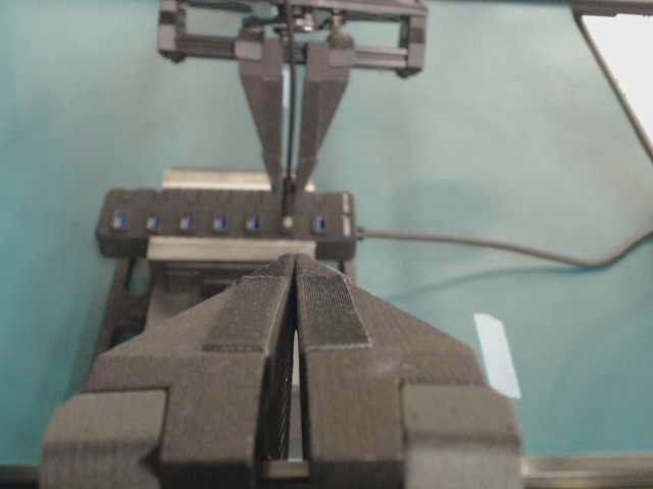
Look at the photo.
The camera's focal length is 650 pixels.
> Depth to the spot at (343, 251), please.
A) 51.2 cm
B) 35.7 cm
B
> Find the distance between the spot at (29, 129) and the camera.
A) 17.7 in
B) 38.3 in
A
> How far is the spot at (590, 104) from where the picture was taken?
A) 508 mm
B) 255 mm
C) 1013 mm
A
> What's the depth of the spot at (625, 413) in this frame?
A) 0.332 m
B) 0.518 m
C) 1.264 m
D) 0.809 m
A
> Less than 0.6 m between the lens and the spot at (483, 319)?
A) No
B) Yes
B
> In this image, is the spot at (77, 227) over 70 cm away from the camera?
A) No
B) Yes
A
